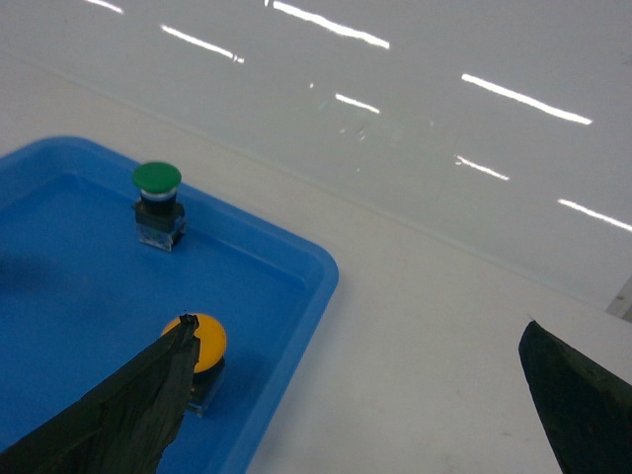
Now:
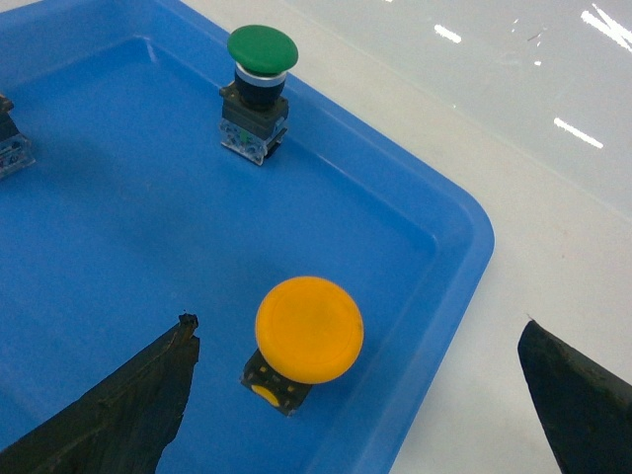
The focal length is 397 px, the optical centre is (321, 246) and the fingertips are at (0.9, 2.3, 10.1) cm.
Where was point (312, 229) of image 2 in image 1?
[213, 289]
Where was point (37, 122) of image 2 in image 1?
out of view
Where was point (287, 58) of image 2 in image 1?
[175, 180]
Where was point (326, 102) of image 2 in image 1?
[213, 199]
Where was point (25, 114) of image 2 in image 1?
out of view
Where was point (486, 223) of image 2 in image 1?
[332, 264]
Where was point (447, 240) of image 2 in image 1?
[311, 280]
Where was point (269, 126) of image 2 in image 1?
[170, 224]
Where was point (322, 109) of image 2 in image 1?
[211, 204]
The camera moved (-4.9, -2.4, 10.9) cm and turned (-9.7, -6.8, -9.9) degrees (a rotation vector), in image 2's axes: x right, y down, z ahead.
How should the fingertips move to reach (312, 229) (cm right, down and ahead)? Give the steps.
In image 1: (213, 289)
Lens distortion: small
With the camera's turn undone = (213, 289) rotated by (9.7, 6.8, 9.9) degrees = (262, 207)
Parallax in x = 262 - 312 = -50 px
Pixels from centre = 262 - 321 = -59 px
Depth = (focal length × move right - pixels from centre × move ahead) / parallax = (397 × (-4.9) - (-59) × 10.9) / (-50) = (-1945.3 - (-643.1)) / (-50) = -1302.2 / (-50) = 26.0 cm
Right of the camera = (x - centre x) × depth / focal length = (312 - 321) × 26.0 / 397 = -0.6 cm
Down from the camera = (y - centre y) × depth / focal length = (229 - 246) × 26.0 / 397 = -1.1 cm
From the fingertips = (right, down, depth) - fingertips = (-0.6, -1.1, 26.0) - (0.9, 2.3, 10.1) = (-1.5, -3.4, 15.9) cm
Between the fingers? no
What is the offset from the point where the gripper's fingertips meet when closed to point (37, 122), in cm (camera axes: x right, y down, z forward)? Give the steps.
In image 1: out of view, so can't triangulate
Estimated depth ≈ 24.4 cm
Right of the camera ≈ -17.6 cm
Down from the camera ≈ -7.7 cm
From the fingertips = (right, down, depth) - fingertips = (-17.6, -7.7, 24.4) - (0.9, 2.3, 10.1) = (-18.5, -10.0, 14.3) cm
Between the fingers? no
